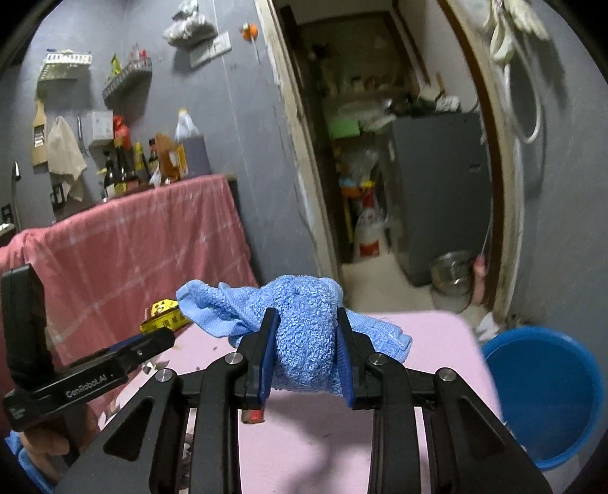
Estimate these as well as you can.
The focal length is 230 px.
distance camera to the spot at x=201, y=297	13.8 centimeters
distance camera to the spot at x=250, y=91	60.0 centimeters
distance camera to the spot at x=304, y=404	20.2 centimeters
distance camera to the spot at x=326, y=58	147.1 centimeters
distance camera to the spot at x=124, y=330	29.6 centimeters
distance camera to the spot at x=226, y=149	68.6 centimeters
